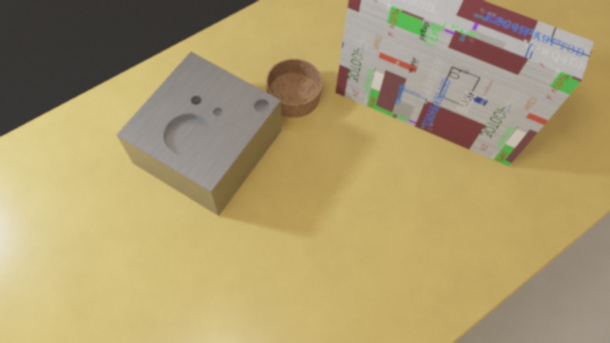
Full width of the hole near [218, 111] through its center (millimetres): 12
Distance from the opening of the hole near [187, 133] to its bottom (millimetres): 8
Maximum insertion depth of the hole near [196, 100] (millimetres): 13
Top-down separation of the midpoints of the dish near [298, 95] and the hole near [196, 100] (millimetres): 129
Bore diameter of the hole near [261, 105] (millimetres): 18
